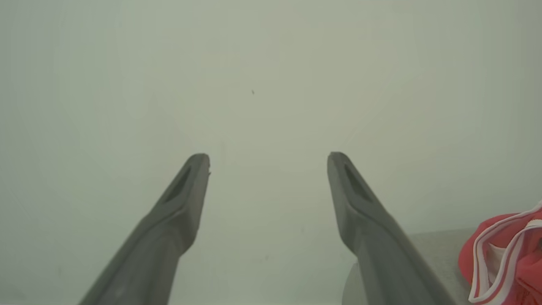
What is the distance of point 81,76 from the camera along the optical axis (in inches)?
25.66

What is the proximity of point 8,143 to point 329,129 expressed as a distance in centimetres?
76.7

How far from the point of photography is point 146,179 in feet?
2.268

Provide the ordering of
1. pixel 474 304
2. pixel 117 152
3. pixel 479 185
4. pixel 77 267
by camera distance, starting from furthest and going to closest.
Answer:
pixel 77 267 > pixel 117 152 > pixel 479 185 > pixel 474 304

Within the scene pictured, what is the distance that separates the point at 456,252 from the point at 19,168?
3.111ft

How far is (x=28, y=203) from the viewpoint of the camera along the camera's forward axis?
2.510 feet

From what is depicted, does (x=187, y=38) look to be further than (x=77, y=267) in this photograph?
No

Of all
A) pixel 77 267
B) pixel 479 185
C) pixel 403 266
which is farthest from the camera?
pixel 77 267

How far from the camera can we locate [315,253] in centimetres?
66.4

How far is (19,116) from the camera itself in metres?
0.700

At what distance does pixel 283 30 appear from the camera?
1.845 feet

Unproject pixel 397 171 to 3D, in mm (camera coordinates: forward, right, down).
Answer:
(587, 252, 37)

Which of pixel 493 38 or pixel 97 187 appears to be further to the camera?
pixel 97 187

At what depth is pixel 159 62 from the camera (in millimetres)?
618

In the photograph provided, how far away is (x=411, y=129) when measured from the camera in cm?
56.4

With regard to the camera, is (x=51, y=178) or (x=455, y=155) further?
(x=51, y=178)

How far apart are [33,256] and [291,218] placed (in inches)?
28.50

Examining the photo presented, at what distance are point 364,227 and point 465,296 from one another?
0.345 metres

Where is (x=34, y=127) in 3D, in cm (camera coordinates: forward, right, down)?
(70.3, -55.4, -5.8)

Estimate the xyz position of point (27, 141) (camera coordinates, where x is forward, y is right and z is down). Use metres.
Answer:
(0.716, -0.583, -0.026)

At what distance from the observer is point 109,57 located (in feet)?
2.071

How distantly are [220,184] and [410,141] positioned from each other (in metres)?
0.401

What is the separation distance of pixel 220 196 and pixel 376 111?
0.375 metres
